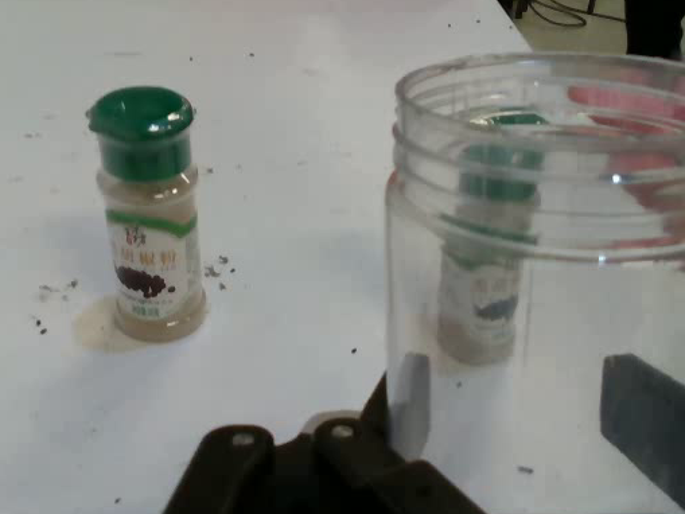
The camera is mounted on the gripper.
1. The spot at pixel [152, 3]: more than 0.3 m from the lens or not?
yes
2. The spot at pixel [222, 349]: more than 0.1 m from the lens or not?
yes
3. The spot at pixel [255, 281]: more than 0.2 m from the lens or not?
yes
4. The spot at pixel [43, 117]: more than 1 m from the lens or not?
no
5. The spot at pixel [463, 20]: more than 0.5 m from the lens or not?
yes
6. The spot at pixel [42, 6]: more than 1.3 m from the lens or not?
no
